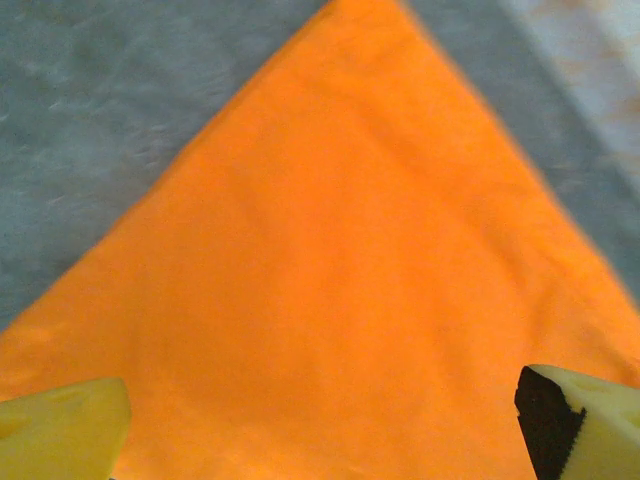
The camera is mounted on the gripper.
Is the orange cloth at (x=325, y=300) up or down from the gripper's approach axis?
down
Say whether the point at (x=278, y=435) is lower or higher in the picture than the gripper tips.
lower
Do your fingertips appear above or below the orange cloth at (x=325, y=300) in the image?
below
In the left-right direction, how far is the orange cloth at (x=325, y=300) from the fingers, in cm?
0.3cm right
